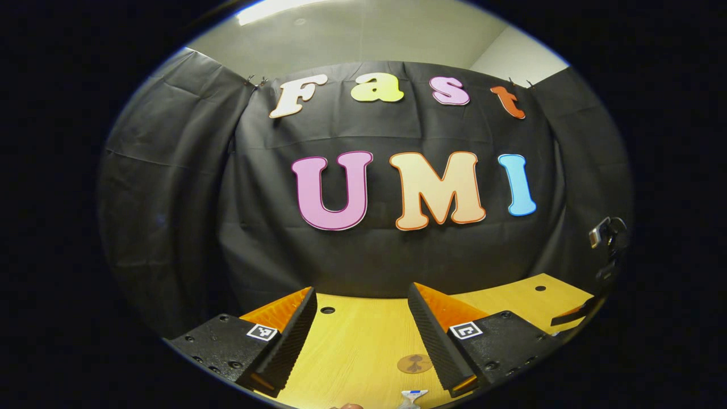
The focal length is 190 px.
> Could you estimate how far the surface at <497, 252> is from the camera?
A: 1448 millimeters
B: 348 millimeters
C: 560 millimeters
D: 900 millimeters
C
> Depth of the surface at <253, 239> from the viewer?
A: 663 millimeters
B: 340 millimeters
A
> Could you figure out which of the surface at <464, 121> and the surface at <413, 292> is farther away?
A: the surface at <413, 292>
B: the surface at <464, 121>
B
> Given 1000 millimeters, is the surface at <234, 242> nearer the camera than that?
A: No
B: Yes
B
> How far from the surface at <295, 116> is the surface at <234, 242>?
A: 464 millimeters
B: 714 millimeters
B
